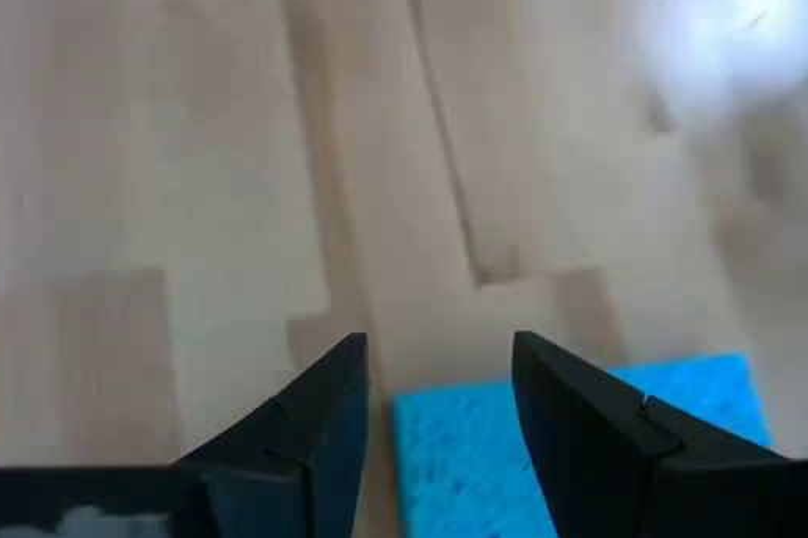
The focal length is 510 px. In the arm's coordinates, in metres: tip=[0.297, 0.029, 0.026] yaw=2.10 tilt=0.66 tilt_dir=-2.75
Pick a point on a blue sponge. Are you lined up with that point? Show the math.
Blue sponge: pixel (473, 468)
Spot straight below the gripper: (423, 378)
Gap right in the image ≈ 0.012 m
Gap up in the image ≈ -0.025 m
Image right, in the arm's axes = (cos(yaw), sin(yaw)) = (cos(2.10), sin(2.10)) = (-0.505, 0.863)
Image up, in the arm's axes = (-sin(yaw), cos(yaw)) = (-0.863, -0.505)
Move = gap right · image right + gap up · image up = 0.012 · (-0.505, 0.863) + (-0.025) · (-0.863, -0.505) = (0.016, 0.023) m
Goal = tip + move = (0.297, 0.029) + (0.016, 0.023) = (0.313, 0.052) m
Distance to move = √(0.016² + 0.023²) = 0.028 m
Lined up (within 0.02 m)? 0.028 ≥ 0.02, so no
